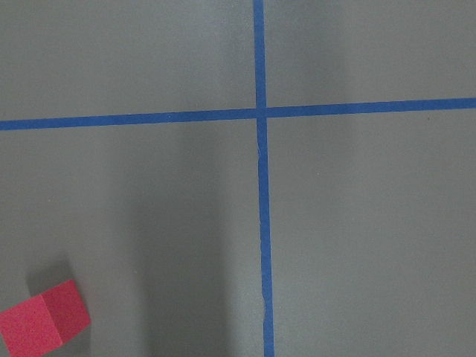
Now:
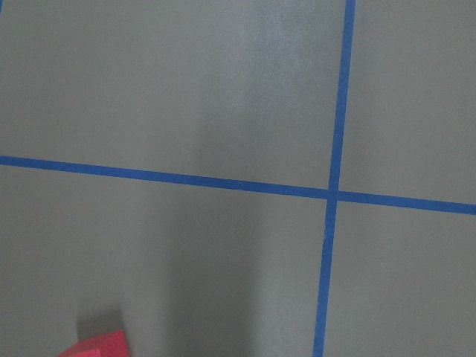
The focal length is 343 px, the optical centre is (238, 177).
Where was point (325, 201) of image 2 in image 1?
[255, 120]
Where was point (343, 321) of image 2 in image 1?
[288, 235]
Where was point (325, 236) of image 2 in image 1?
[259, 156]
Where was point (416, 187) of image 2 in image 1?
[342, 93]
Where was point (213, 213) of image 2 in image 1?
[146, 150]
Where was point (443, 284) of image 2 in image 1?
[380, 185]
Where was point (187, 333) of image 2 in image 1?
[136, 271]
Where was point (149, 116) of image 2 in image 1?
[66, 60]
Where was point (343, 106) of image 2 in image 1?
[261, 21]
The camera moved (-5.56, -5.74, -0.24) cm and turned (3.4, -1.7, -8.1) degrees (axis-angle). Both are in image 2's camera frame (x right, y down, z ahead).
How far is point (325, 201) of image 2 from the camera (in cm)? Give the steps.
In image 1: (255, 120)
Lens distortion: small
Corrected for the turn = (255, 120) rotated by (-3.4, 1.7, 8.1) degrees = (271, 144)
Parallax in y = 144 - 201 = -57 px
Pixels from centre = 144 - 177 = -33 px
Depth = (focal length * move down - pixels from centre * move ahead) / parallax = (343 * (-5.74) - (-33) * (-0.24)) / (-57) = (-1968.82 - 7.92) / (-57) = -1976.74 / (-57) = 34.7 cm
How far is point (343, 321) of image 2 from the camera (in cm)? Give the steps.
In image 1: (288, 235)
Lens distortion: small
Corrected for the turn = (288, 235) rotated by (-3.4, 1.7, 8.1) degrees = (289, 264)
Parallax in y = 264 - 321 = -57 px
Pixels from centre = 264 - 177 = 87 px
Depth = (focal length * move down - pixels from centre * move ahead) / parallax = (343 * (-5.74) - 87 * (-0.24)) / (-57) = (-1968.82 - (-20.88)) / (-57) = -1947.94 / (-57) = 34.2 cm
